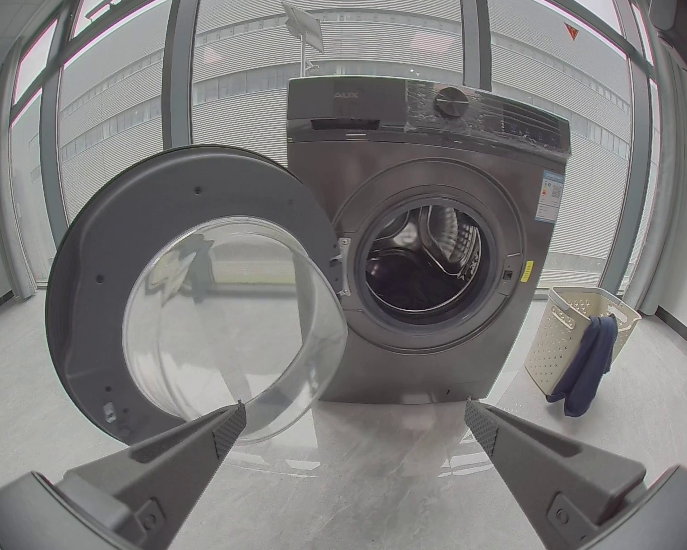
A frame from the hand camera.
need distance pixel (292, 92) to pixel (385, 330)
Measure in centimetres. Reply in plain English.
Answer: Pixel (292, 92) and pixel (385, 330) are 53.6 cm apart.
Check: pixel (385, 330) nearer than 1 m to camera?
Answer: Yes
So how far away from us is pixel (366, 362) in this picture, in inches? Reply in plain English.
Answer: Relative to the camera, pixel (366, 362) sits at a depth of 23.2 in.
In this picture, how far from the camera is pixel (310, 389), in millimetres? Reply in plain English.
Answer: The depth of pixel (310, 389) is 334 mm.
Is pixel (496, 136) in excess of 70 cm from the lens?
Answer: No
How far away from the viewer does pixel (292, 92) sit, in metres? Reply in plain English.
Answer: From the lens, pixel (292, 92) is about 0.355 m away.
